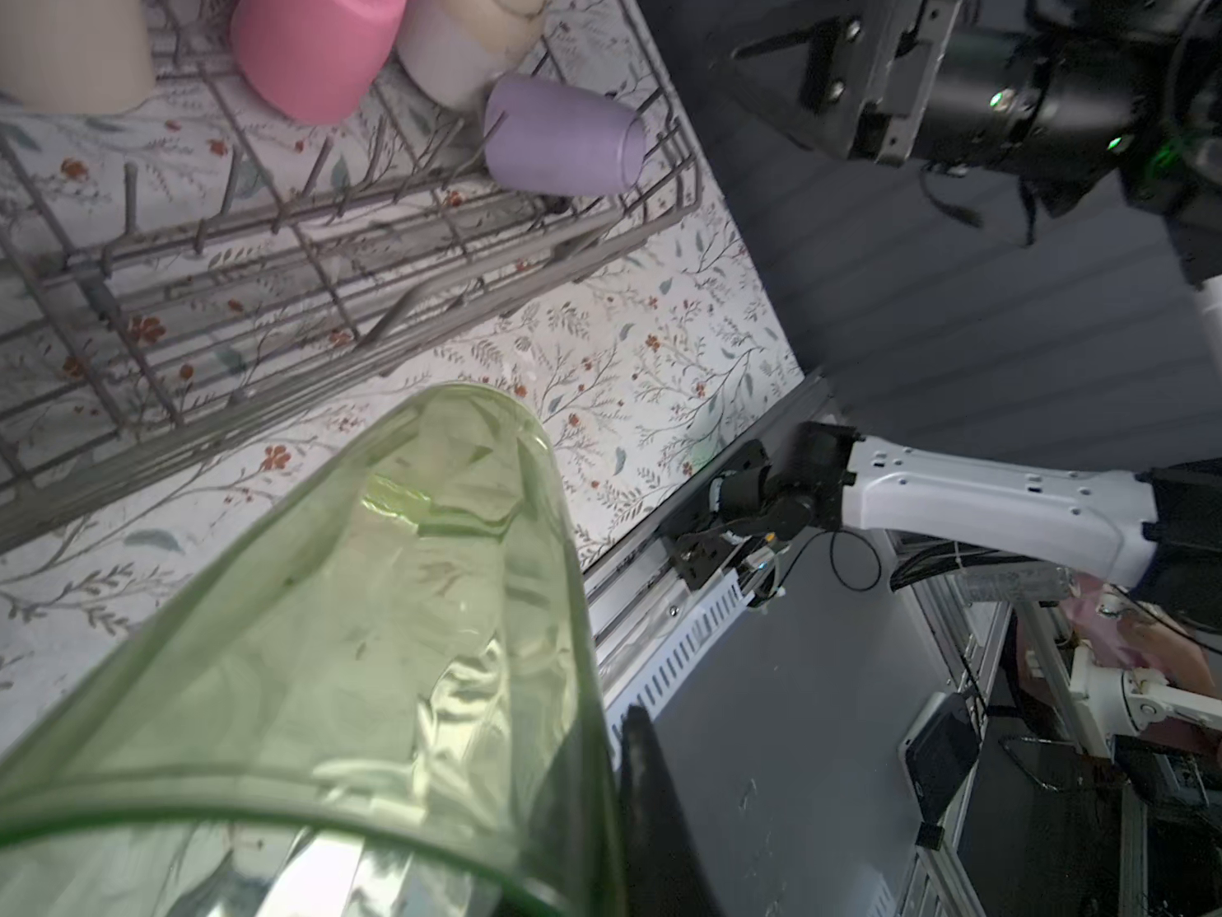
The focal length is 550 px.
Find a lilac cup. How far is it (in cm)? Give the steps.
Pixel: (566, 146)
Endpoints: (483, 125), (644, 157)
Span in the image = √((644 − 483)² + (157 − 125)²) = 164 px
Real span ≈ 12.0 cm
Distance from the camera = focal length × real span ÷ span in the image = 550 × 12.0 ÷ 164 = 40.2 cm
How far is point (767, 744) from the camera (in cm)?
54.7
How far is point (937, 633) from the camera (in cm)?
81.6
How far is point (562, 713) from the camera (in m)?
0.079
